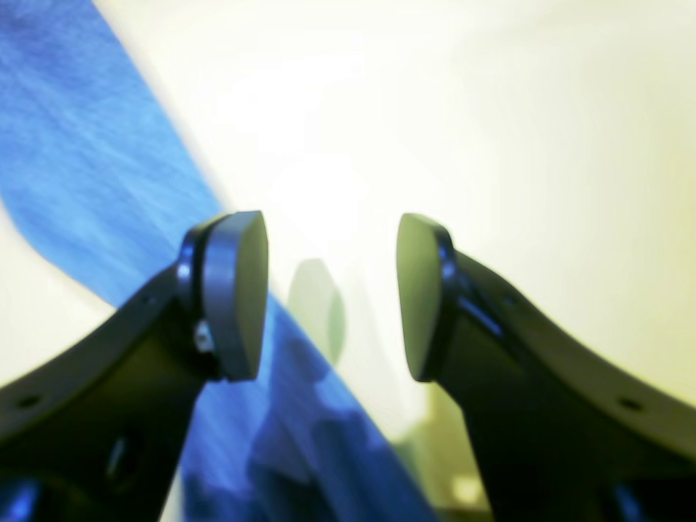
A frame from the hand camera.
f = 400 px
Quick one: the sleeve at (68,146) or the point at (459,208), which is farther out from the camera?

sleeve at (68,146)

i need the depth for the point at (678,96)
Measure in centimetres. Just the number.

14.4

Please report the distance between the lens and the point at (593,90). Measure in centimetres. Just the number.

15.0

